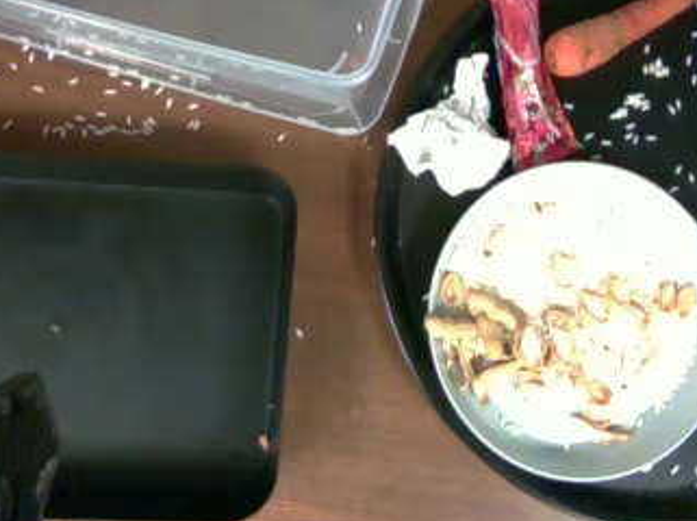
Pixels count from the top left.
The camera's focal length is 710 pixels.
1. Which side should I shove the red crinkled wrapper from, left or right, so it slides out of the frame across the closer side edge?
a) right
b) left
b
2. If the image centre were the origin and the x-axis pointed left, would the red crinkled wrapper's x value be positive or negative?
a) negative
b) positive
a
